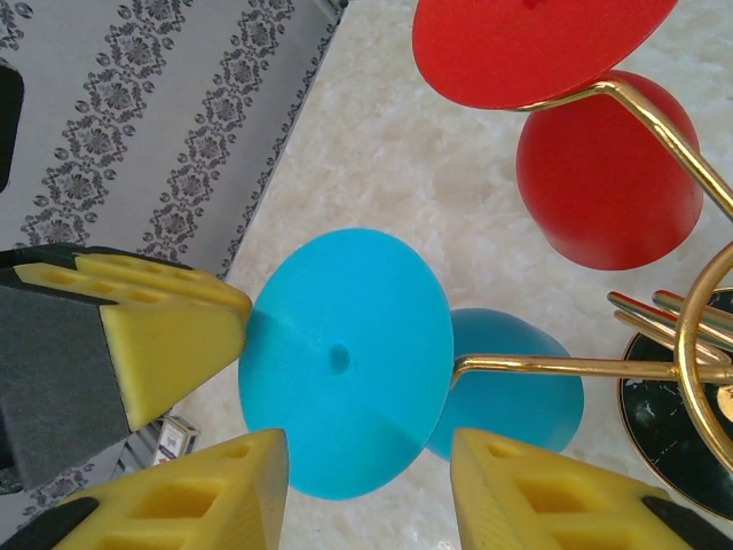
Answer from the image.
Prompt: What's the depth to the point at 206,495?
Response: I'd estimate 0.071 m.

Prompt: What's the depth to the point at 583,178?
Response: I'd estimate 0.187 m.

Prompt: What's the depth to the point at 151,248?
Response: I'd estimate 0.633 m.

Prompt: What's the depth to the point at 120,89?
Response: I'd estimate 0.541 m.

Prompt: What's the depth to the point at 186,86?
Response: I'd estimate 0.596 m.

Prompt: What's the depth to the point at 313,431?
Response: I'd estimate 0.125 m.

